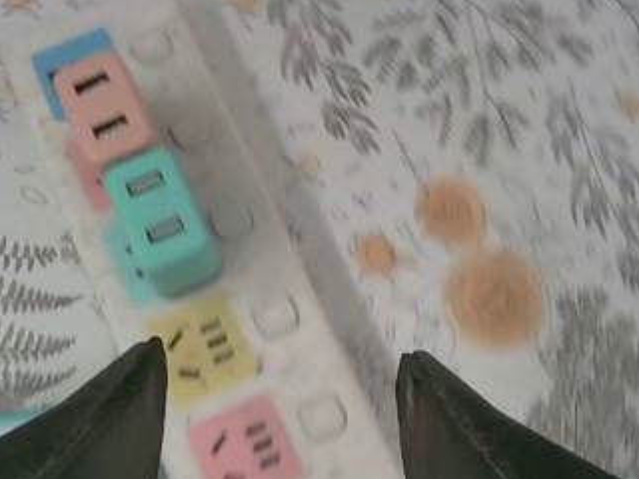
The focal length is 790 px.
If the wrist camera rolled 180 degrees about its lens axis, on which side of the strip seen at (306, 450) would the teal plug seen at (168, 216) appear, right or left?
Right
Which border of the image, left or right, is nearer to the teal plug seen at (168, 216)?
Left
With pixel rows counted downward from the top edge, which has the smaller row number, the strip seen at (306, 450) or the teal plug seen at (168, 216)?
The teal plug
